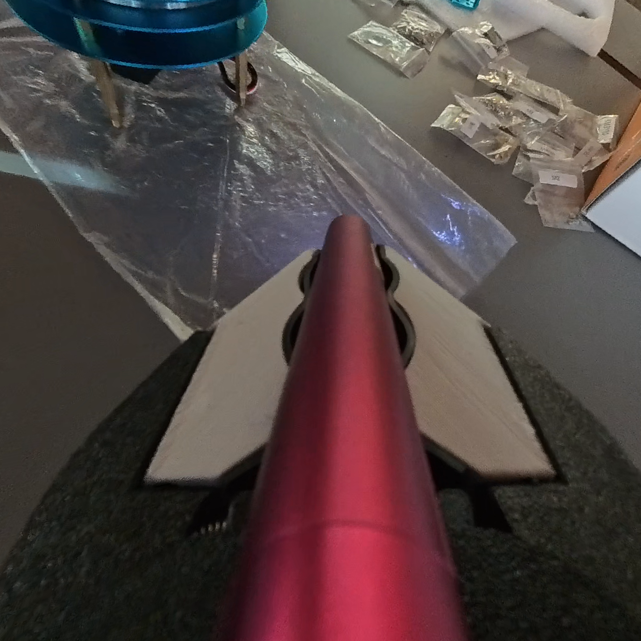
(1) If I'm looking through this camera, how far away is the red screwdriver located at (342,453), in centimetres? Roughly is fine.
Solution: 5 centimetres
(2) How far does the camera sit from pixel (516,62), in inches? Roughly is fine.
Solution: 12 inches
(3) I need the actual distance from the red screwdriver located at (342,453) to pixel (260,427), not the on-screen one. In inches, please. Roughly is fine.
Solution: 1 inch
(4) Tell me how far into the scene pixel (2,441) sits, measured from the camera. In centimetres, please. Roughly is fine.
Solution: 15 centimetres
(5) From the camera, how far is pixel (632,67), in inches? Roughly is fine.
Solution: 14 inches
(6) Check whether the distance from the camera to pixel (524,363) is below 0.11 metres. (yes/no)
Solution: yes
